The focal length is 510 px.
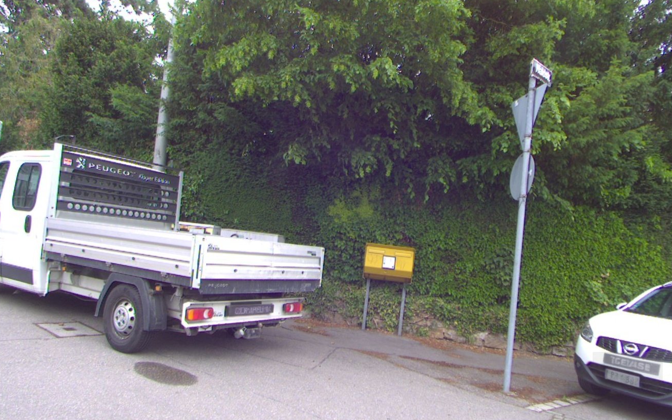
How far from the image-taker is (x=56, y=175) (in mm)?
6419

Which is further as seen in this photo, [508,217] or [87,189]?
[508,217]

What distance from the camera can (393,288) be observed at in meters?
9.01

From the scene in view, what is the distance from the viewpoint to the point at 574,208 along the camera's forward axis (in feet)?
26.1

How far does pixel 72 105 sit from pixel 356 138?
6318mm

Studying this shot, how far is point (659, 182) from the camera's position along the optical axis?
29.3 ft

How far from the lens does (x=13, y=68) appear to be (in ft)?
44.2

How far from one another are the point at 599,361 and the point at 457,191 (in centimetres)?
388

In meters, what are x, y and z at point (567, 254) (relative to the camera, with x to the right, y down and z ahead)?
(4.07, 0.75, 8.82)

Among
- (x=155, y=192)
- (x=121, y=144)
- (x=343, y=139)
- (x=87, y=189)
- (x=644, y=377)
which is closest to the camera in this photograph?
(x=644, y=377)

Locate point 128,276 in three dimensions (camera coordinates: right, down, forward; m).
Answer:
(-2.22, 0.69, 5.39)

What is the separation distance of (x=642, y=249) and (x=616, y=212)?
2.64 feet

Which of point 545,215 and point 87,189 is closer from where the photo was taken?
point 87,189

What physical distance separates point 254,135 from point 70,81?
4.35 meters

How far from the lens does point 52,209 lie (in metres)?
6.40

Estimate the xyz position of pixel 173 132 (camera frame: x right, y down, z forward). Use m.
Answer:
(-3.11, -1.41, 9.83)

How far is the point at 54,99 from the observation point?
37.6ft

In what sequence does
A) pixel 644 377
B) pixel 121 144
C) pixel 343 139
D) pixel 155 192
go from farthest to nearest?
pixel 121 144 → pixel 343 139 → pixel 155 192 → pixel 644 377

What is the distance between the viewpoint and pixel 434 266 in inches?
349

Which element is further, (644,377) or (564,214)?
(564,214)

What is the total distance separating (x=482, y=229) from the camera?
8890mm

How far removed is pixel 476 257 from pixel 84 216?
6209 mm

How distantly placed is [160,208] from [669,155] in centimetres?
961
